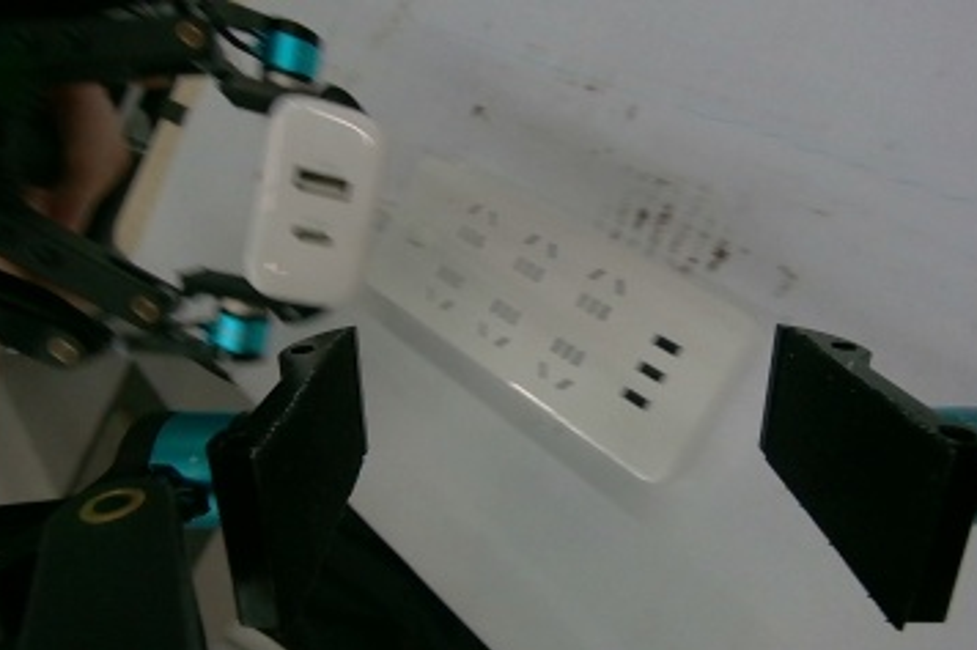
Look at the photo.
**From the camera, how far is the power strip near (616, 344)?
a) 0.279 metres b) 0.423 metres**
a

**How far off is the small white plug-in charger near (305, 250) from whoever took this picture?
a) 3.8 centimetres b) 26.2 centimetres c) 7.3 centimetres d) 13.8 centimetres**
d

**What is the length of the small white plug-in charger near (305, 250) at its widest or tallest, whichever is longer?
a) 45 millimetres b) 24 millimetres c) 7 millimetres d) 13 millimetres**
a

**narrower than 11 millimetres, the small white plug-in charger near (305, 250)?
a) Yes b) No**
b

